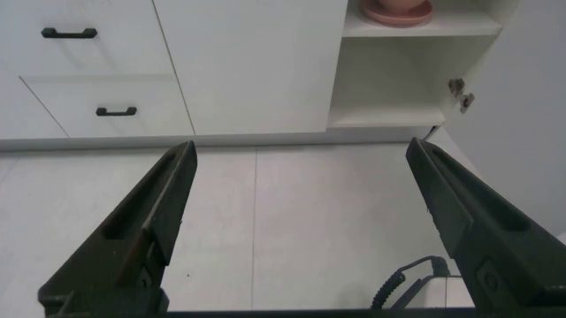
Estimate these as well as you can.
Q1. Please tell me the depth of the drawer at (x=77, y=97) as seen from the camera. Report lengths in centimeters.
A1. 73.1 cm

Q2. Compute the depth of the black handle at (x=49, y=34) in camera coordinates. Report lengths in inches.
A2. 23.1 in

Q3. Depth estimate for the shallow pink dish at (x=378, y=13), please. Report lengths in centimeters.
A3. 66.3 cm

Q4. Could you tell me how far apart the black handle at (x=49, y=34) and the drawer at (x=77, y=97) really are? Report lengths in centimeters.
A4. 18.1 cm

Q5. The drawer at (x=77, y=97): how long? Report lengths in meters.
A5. 0.361 m

